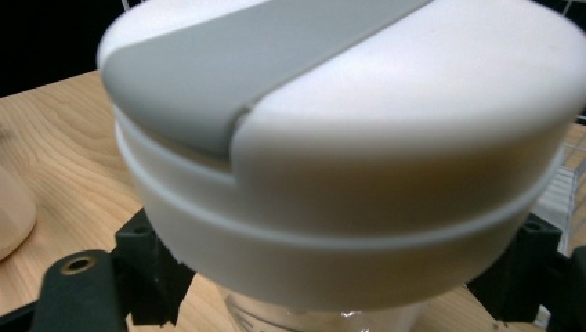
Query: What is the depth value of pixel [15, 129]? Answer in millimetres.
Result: Maybe 352 mm.
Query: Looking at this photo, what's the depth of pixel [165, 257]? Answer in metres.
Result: That's 0.072 m.
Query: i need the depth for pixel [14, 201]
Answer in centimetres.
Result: Looks like 21.1 cm.
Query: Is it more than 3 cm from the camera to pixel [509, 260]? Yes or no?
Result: Yes.
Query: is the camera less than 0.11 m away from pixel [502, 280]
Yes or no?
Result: Yes.
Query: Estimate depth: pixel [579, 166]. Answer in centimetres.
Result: 26.4 cm.
